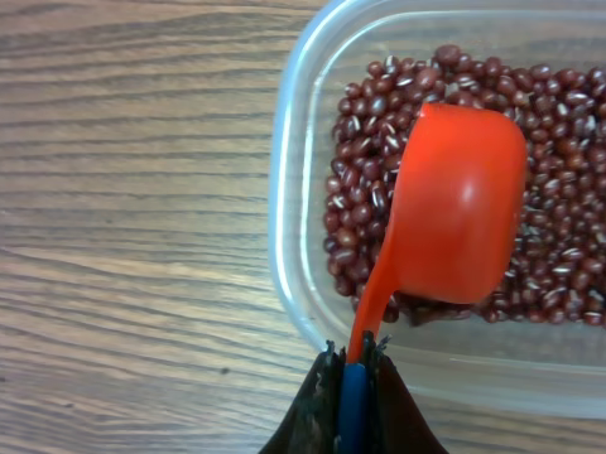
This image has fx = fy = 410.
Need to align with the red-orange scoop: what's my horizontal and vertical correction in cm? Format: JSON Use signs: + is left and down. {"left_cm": -2.0, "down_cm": -1.7}
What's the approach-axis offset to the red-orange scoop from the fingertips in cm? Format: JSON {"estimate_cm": 2.3}
